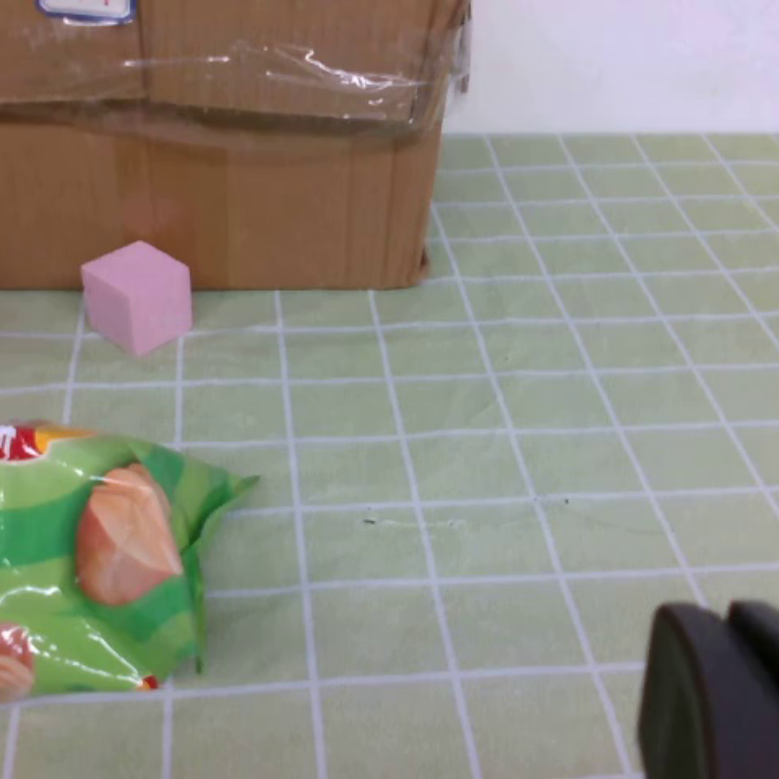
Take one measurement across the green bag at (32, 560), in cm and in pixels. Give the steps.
Physical size ≈ 8.9 cm
Edge pixels: (30, 693), (35, 423)
Size in the image = √((35 − 30)² + (693 − 423)²) = 270 px
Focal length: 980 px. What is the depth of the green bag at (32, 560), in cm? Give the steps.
Distance from the camera = focal length × physical size ÷ size in the image = 980 × 8.9 ÷ 270 = 32.3 cm
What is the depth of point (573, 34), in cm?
62.4
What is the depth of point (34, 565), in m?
0.303
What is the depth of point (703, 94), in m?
0.656
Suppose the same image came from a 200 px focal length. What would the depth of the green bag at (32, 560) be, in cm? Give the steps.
Distance from the camera = focal length × physical size ÷ size in the image = 200 × 8.9 ÷ 270 = 6.6 cm
